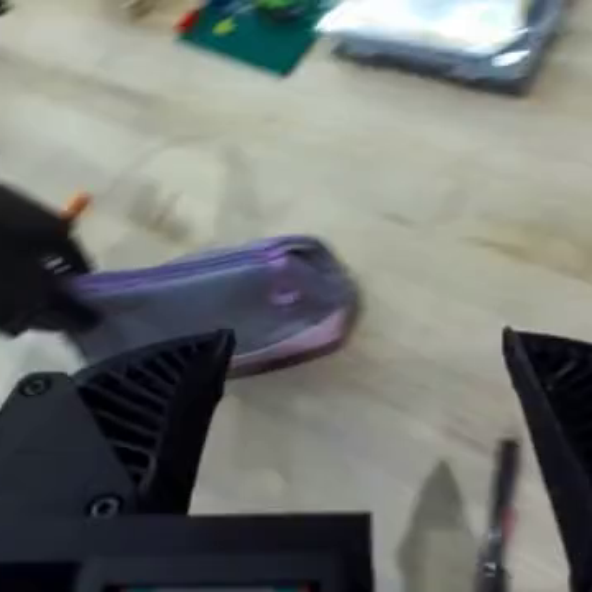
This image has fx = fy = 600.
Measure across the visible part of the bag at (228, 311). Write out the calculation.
True size ≈ 21.1 cm
Edges: (74, 342), (355, 287)
Apparent size = √((355 − 74)² + (342 − 287)²) = 286 px
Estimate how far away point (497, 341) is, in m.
0.411
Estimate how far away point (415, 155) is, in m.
0.499
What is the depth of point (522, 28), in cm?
47.9
